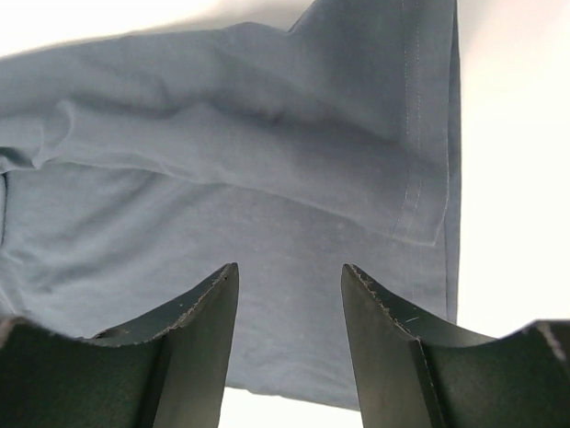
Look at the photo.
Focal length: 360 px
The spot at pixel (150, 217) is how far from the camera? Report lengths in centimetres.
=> 30.1cm.
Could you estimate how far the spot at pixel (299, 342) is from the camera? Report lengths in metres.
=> 0.318m.
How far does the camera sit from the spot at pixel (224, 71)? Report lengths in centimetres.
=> 21.9cm.
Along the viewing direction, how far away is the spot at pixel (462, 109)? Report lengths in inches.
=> 7.5in.
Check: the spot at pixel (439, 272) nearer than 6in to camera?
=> No.
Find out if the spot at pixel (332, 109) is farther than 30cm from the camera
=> No.
